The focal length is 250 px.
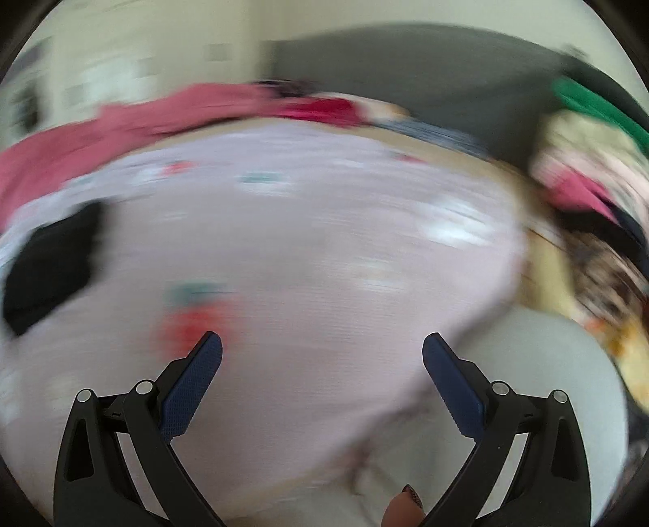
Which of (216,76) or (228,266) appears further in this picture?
(216,76)

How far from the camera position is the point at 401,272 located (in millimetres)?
214

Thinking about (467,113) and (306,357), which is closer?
(306,357)

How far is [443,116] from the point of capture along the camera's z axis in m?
0.80

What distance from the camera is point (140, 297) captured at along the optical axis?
174 mm

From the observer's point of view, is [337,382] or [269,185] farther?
[269,185]

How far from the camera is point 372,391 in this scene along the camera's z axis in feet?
0.44

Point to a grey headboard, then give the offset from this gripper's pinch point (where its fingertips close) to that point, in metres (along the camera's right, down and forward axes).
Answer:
(406, 69), offset (0.380, -0.934, 0.692)

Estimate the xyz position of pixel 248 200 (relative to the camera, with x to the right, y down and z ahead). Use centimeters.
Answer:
(-10.1, -9.0, 32.2)

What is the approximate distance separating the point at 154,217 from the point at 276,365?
29.3 cm

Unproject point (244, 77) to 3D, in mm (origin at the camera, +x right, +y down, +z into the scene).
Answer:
(-891, -2160, 2130)

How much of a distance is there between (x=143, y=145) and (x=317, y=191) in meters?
1.05

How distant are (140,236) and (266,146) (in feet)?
1.24

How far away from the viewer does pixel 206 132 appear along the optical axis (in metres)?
0.88

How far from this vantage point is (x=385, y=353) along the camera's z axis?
15.6 centimetres

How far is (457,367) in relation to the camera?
7.5 centimetres

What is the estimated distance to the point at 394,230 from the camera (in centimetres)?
26.4

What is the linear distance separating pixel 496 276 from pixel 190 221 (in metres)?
0.37
